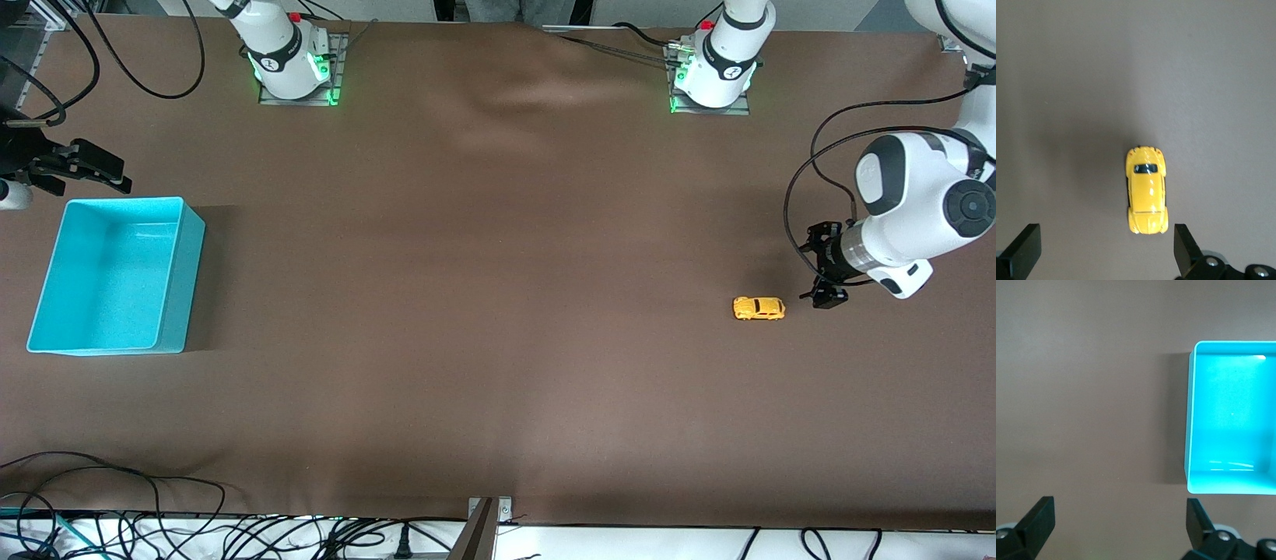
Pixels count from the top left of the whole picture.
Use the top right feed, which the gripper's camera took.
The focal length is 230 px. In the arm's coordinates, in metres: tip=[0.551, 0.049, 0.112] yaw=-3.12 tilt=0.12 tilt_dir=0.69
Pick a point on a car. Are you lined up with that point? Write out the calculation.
Car: pixel (1146, 189)
Going straight down, the gripper lands at: (1122, 176)
Offset right in the picture ≈ 0.029 m
Offset up in the picture ≈ -0.005 m
Picture right, in the arm's axes = (cos(yaw), sin(yaw)) = (cos(-3.12), sin(-3.12)) = (-1.000, -0.022)
Picture up, in the arm's axes = (-sin(yaw), cos(yaw)) = (0.022, -1.000)
Move = offset right * picture right + offset up * picture up = 0.029 * (-1.000, -0.022) + (-0.005) * (0.022, -1.000) = (-0.029, 0.004) m
Goal = tip + move = (0.551, 0.049) + (-0.029, 0.004) = (0.522, 0.053) m
Length of the move = sqrt((-0.029)^2 + 0.004^2) = 0.029 m
Lined up (within 0.02 m)? 0.029 >= 0.02, so no
